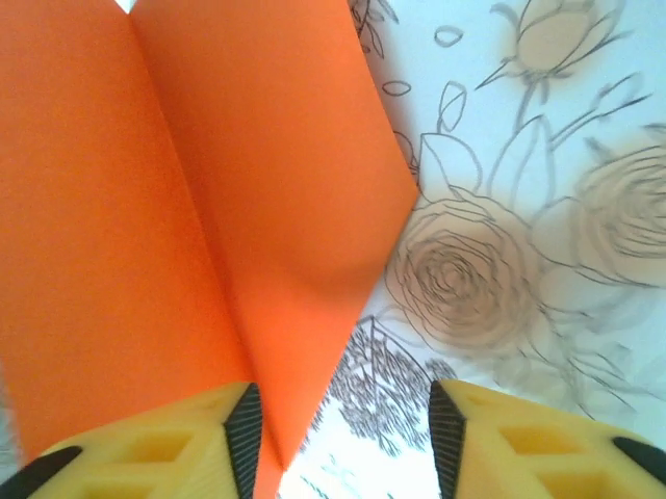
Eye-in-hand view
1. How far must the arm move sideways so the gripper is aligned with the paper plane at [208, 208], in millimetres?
Left 45 mm.
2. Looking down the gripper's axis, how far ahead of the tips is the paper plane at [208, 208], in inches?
~2.3 in.
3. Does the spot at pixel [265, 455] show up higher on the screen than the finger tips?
No.
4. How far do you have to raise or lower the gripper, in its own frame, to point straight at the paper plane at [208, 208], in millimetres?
Up 25 mm.
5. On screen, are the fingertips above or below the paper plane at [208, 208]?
Below.
